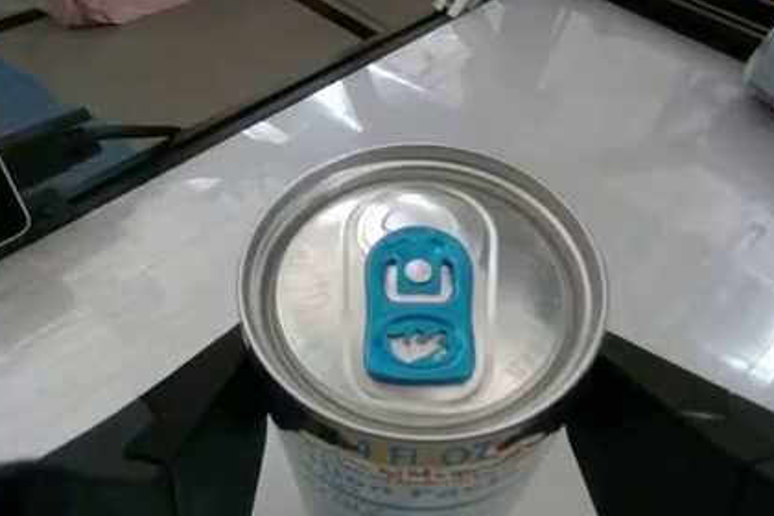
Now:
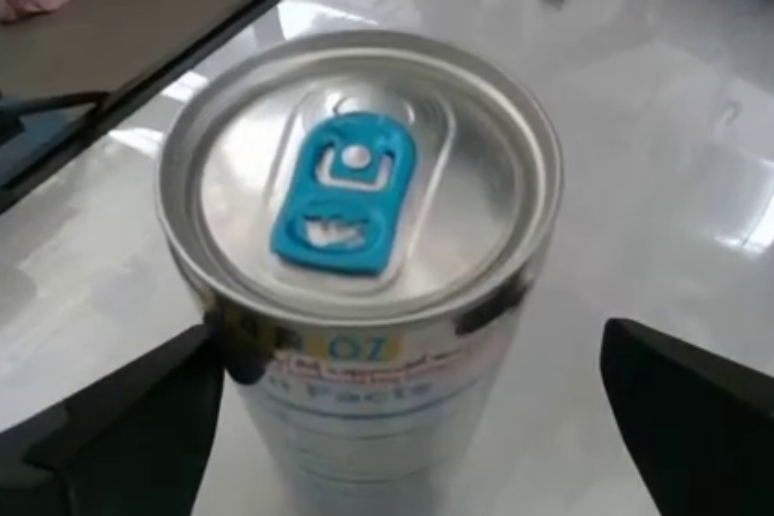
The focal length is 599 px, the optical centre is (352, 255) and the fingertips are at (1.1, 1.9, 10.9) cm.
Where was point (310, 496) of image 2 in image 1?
out of view
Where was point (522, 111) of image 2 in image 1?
[575, 238]
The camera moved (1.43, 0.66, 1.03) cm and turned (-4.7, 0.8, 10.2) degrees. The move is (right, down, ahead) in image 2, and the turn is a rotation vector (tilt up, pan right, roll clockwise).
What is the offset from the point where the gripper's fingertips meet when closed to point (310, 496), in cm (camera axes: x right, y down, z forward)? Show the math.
Match in image 1: out of view, so can't triangulate
Estimated depth ≈ 13.5 cm
Right of the camera = (x − centre x) × depth / focal length = (310 − 352) × 13.5 / 599 = -0.9 cm
Down from the camera = (y − centre y) × depth / focal length = (496 − 255) × 13.5 / 599 = 5.4 cm
Offset = (right, down, depth) − fingertips = (-0.9, 5.4, 13.5) − (1.1, 1.9, 10.9) = (-2.0, 3.5, 2.6) cm
Would the fingertips close on that exact spot? no
